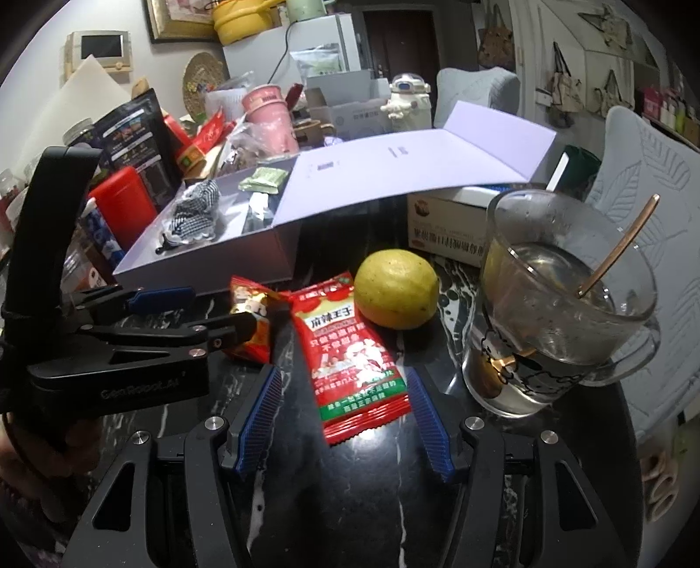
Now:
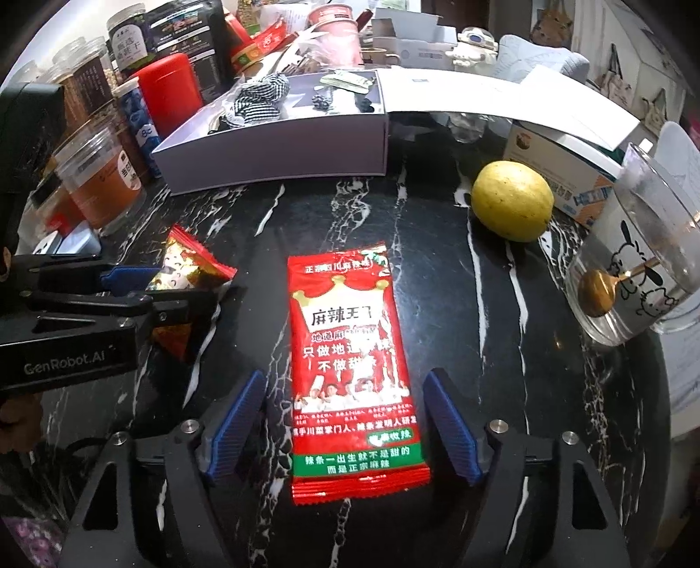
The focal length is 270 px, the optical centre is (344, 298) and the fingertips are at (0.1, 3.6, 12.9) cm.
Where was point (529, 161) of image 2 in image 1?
[432, 226]
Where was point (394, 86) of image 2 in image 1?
[299, 183]
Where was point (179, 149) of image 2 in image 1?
[131, 272]
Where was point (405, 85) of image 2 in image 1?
[309, 179]
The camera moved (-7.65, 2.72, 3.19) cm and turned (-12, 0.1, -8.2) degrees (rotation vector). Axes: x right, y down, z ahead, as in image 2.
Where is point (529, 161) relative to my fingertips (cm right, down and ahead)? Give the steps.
In image 1: (432, 226)
Lens distortion: too large to triangulate
Depth by eye ≈ 17.7 cm
Right of the camera ≈ 16.7 cm
Down from the camera ≈ -12.4 cm
Offset = (right, down, depth) - fingertips = (16.7, -12.4, 17.7) - (0.1, 3.6, 12.9) = (16.6, -16.0, 4.8) cm
Would the fingertips close on that exact spot? no
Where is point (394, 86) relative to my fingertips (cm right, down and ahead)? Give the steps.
In image 1: (299, 183)
Lens distortion: too large to triangulate
Depth by eye ≈ 20.1 cm
Right of the camera ≈ 4.9 cm
Down from the camera ≈ -20.8 cm
Offset = (right, down, depth) - fingertips = (4.9, -20.8, 20.1) - (0.1, 3.6, 12.9) = (4.8, -24.4, 7.2) cm
Would the fingertips close on that exact spot? no
